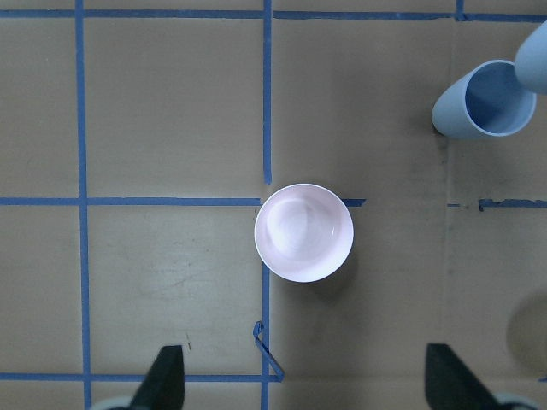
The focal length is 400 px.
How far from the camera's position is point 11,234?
0.516 m

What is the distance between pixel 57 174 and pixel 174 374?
46.5 cm

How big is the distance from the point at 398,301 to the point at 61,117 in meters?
0.500

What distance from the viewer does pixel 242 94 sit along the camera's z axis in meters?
0.507

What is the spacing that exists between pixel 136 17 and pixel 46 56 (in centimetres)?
12.5

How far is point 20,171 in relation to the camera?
20.12 inches

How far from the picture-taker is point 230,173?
0.514 metres

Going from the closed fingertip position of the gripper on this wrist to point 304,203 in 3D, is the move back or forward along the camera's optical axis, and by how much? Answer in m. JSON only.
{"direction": "forward", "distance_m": 0.351}

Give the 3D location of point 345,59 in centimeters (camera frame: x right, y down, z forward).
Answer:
(8.7, -18.5, 50.5)

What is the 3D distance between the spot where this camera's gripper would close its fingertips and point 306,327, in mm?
383

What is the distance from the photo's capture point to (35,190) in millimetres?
513

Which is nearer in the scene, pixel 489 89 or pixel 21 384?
pixel 489 89

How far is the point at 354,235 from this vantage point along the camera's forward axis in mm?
520

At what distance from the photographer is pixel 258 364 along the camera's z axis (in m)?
0.531

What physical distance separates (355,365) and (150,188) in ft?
1.181

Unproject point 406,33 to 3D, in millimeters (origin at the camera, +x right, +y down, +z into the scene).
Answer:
(165, -218, 503)

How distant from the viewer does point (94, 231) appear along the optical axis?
1.695 feet

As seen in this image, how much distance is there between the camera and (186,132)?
51.0 cm

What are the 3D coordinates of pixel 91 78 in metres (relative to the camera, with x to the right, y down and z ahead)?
(-0.237, -0.161, 0.504)

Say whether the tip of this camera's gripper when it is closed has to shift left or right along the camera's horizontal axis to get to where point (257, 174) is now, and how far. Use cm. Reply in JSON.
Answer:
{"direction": "left", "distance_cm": 3.7}

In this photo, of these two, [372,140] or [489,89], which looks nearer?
[489,89]

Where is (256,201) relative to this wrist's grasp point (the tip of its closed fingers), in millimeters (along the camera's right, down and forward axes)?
(-38, -63, 355)

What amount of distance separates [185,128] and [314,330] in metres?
0.316

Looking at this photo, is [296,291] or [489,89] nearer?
[489,89]

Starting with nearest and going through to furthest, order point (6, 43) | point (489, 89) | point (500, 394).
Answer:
point (489, 89)
point (6, 43)
point (500, 394)

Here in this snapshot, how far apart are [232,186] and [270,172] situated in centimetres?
5.4

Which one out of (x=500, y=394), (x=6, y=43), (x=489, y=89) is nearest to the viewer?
(x=489, y=89)
